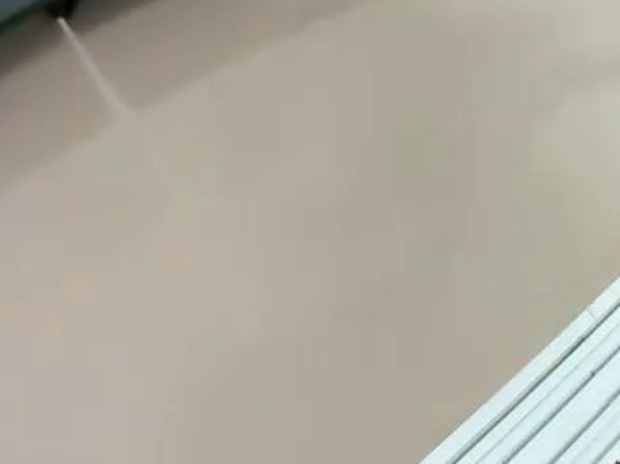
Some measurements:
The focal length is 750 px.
- Could you figure out which of the spot at x=471, y=40 and the bench @ x=357, y=251 is farther away?
- the spot at x=471, y=40
- What's the camera depth reading for the spot at x=361, y=446? Round it.
- roughly 0.43 metres
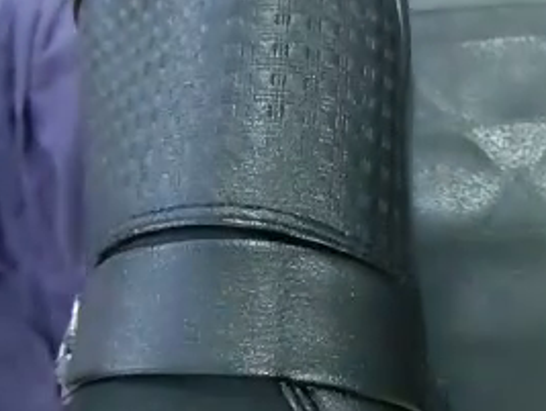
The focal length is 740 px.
- Could you figure out which of the spot at x=440, y=88 and the spot at x=354, y=317 is farther away?
- the spot at x=440, y=88
- What's the camera depth reading for the glossy black shoe @ x=240, y=205? Round it.
- roughly 0.11 metres
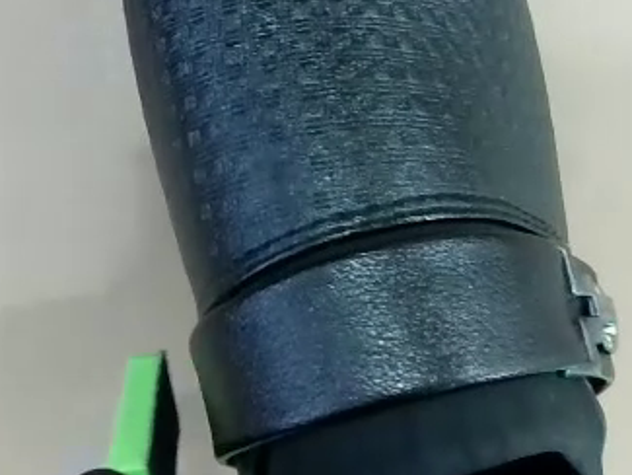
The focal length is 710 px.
- Could you figure out which of the small metal buckle @ x=588, y=310 and the spot at x=26, y=125 is farther away?
- the spot at x=26, y=125
- What's the camera depth reading for the spot at x=444, y=442? Round it.
- roughly 0.09 metres
